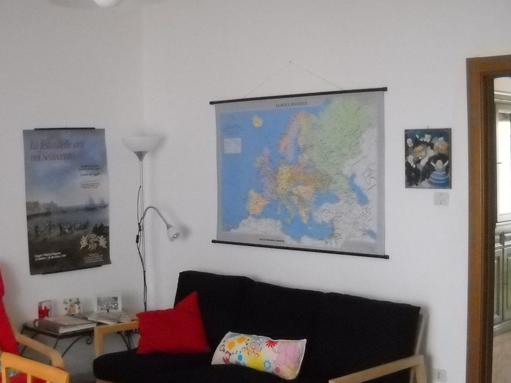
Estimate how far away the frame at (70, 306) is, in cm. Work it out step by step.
Edges: (63, 306), (81, 306)
True size ≈ 12.8 cm
Apparent size = 81 − 63 = 18 px
Focal length ≈ 780 px
Depth = focal length × true size ÷ apparent size = 780 × 12.8 ÷ 18 = 554.7 cm
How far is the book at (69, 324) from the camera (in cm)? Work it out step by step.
Edges: (37, 327), (95, 323)
True size ≈ 39.2 cm
Apparent size = √((95 − 37)² + (327 − 323)²) = 58 px
Depth = focal length × true size ÷ apparent size = 780 × 39.2 ÷ 58 = 527.2 cm
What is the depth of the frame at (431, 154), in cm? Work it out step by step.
Edges: (428, 128), (428, 188)
True size ≈ 33.0 cm
Apparent size = 188 − 128 = 60 px
Depth = focal length × true size ÷ apparent size = 780 × 33.0 ÷ 60 = 429.0 cm
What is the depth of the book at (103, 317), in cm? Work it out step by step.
Edges: (87, 315), (119, 316)
True size ≈ 22.3 cm
Apparent size = √((119 − 87)² + (316 − 315)²) = 32 px
Depth = focal length × true size ÷ apparent size = 780 × 22.3 ÷ 32 = 543.6 cm
